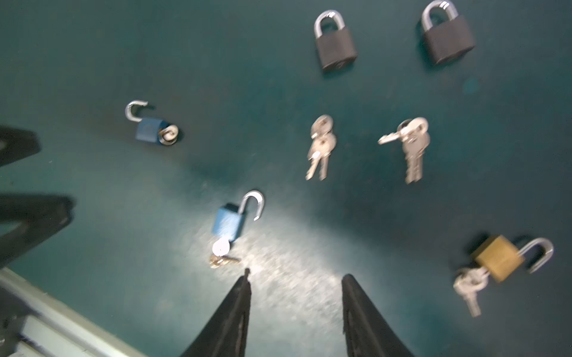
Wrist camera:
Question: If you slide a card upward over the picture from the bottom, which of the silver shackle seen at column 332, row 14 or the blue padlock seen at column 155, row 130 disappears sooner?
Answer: the blue padlock

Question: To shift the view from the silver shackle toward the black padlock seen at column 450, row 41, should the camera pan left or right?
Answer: right

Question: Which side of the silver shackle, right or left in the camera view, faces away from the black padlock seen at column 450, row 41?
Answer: left

